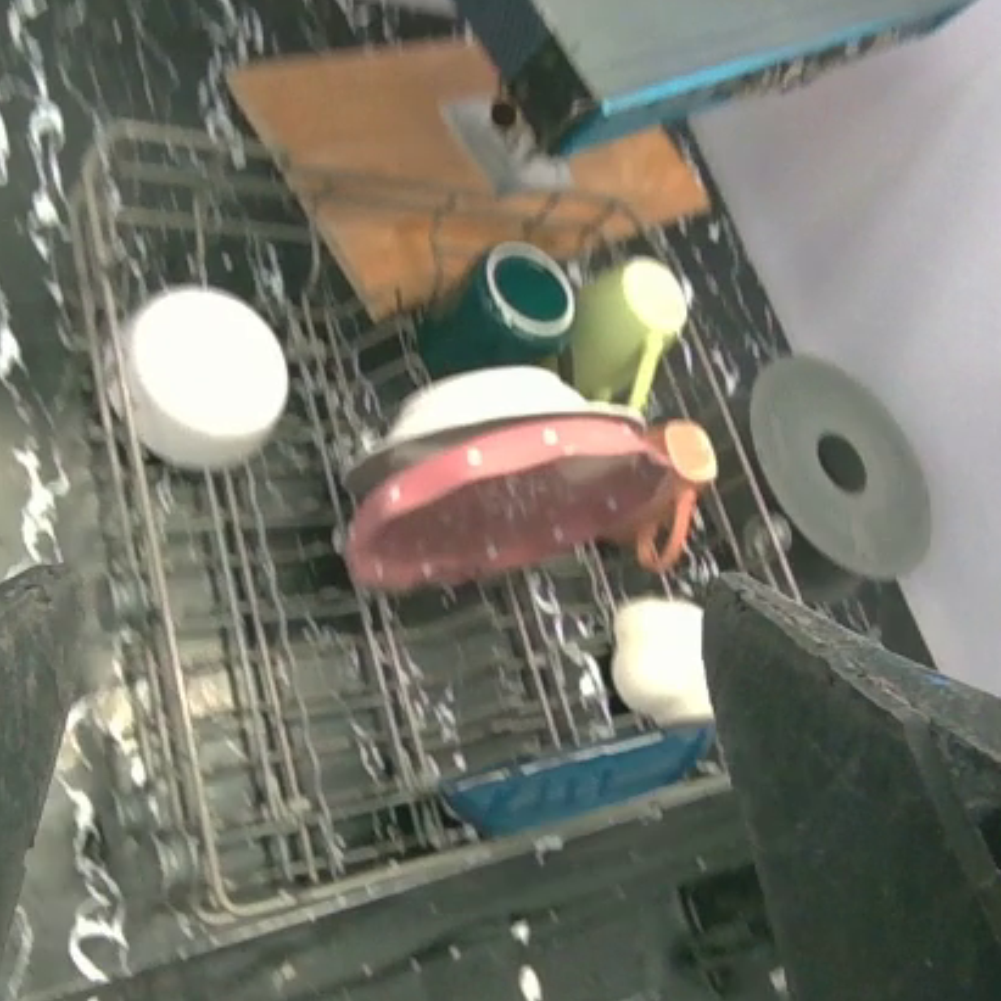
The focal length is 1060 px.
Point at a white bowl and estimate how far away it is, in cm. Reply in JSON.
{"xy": [198, 347], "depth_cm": 60.0}
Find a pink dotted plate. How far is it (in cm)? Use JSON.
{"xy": [434, 534], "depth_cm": 61.0}
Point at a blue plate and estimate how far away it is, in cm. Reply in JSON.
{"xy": [512, 797], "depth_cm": 49.9}
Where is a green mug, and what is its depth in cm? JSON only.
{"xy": [634, 303], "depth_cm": 73.7}
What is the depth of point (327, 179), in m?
0.783
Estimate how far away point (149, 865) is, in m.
0.533
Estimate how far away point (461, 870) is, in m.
0.617
